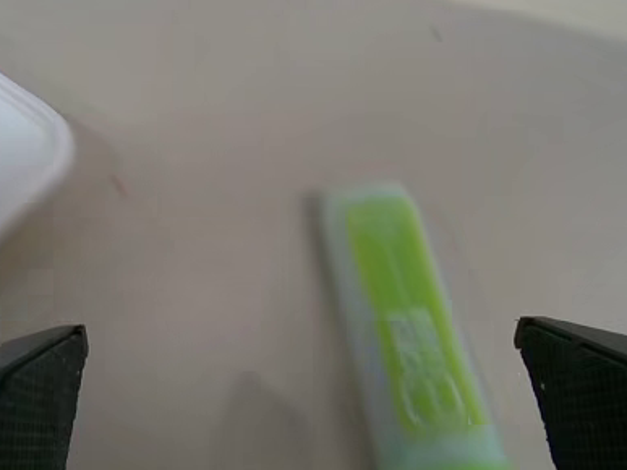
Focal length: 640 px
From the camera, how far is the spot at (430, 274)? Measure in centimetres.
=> ~17.1 cm
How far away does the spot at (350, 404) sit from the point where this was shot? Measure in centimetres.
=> ~15.4 cm
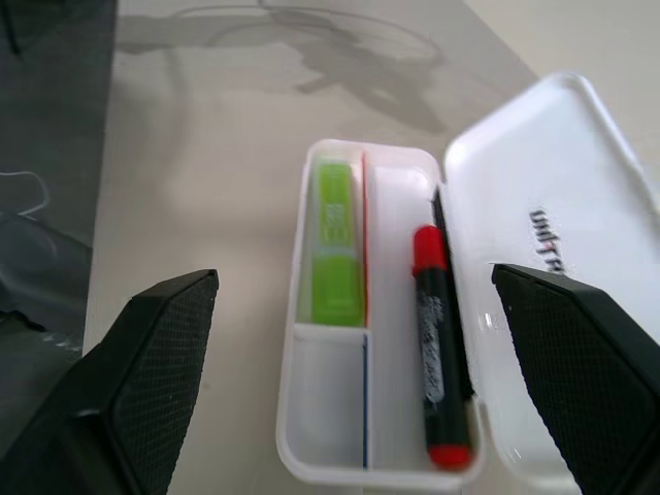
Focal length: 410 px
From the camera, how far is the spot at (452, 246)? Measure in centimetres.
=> ~23.1 cm
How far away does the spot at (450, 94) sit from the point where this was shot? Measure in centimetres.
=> ~35.5 cm
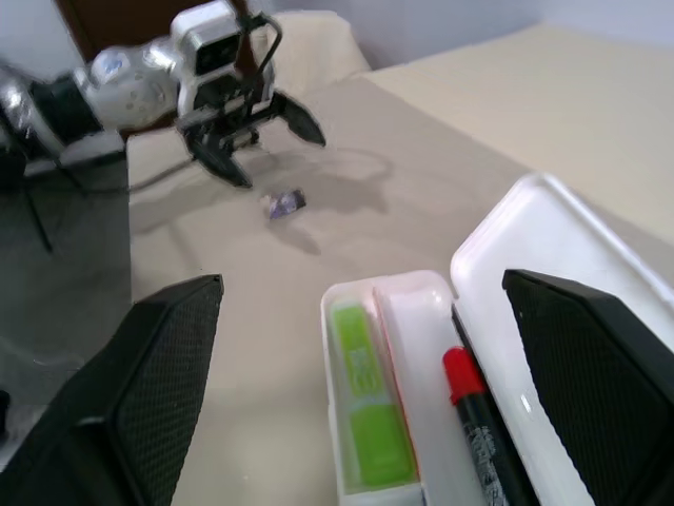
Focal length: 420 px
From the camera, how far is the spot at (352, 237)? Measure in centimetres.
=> ~35.9 cm
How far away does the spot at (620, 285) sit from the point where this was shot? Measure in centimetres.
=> ~17.8 cm
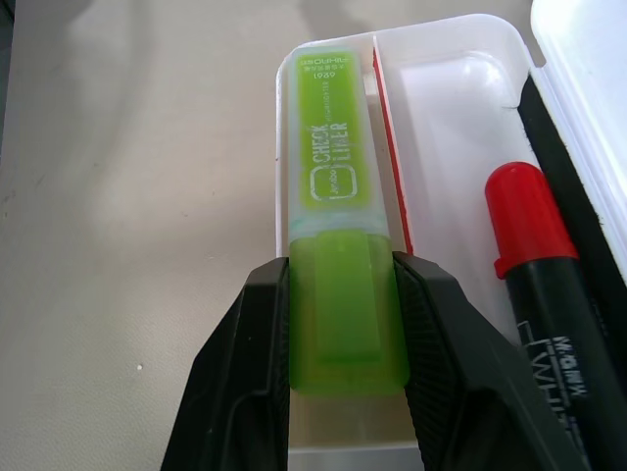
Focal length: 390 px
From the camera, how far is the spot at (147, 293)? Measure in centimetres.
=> ~13.4 cm
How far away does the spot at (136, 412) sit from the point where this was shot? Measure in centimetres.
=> ~11.7 cm
